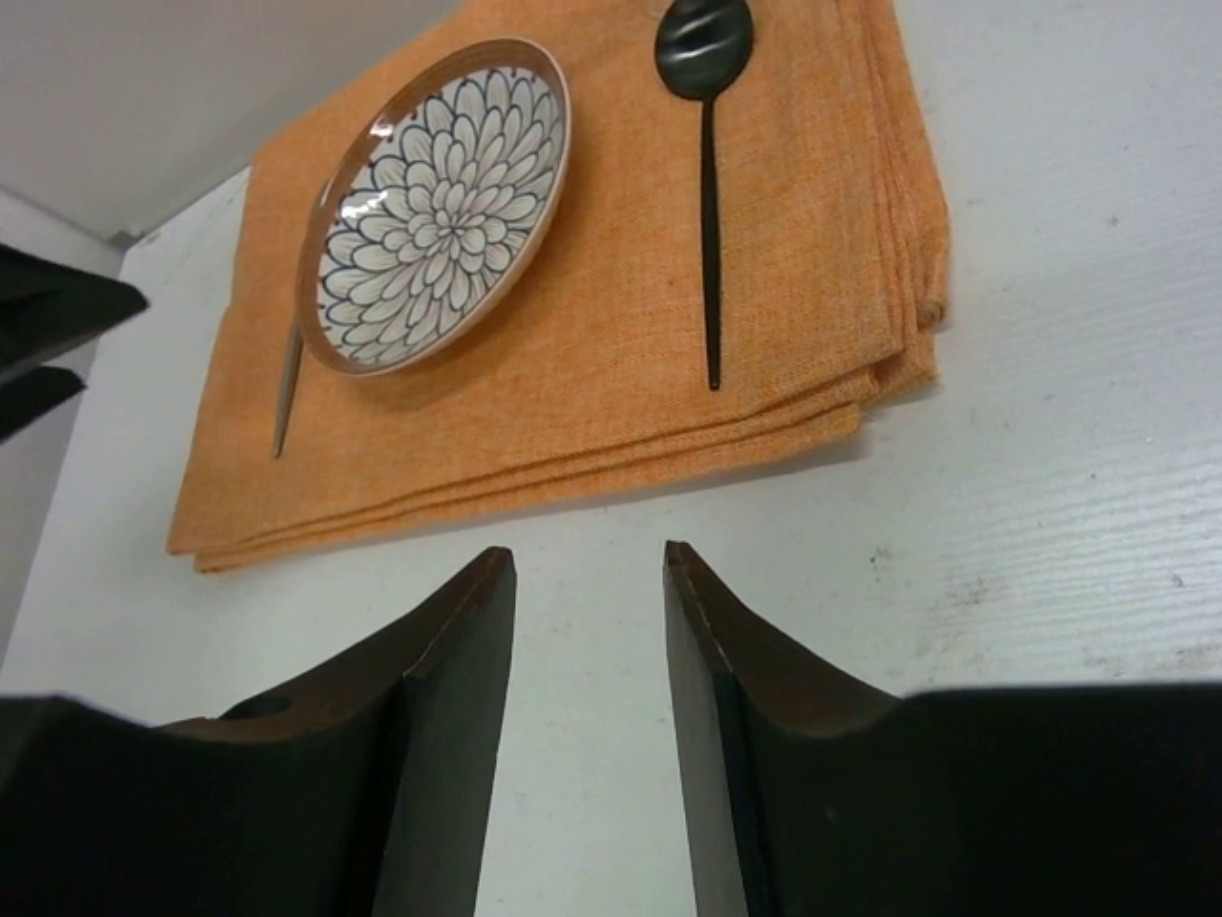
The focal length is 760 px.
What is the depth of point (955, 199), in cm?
28.1
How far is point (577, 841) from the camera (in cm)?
28.3
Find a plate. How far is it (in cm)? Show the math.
Position in the image: (434, 211)
Opposite edges: (316, 355), (556, 63)
Span in pixels = √((556 - 316)² + (355 - 63)²) = 378 px
True span ≈ 20.1 cm
Depth = focal length · true span / span in pixels = 760 · 20.1 / 378 = 40.4 cm
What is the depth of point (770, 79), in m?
0.331
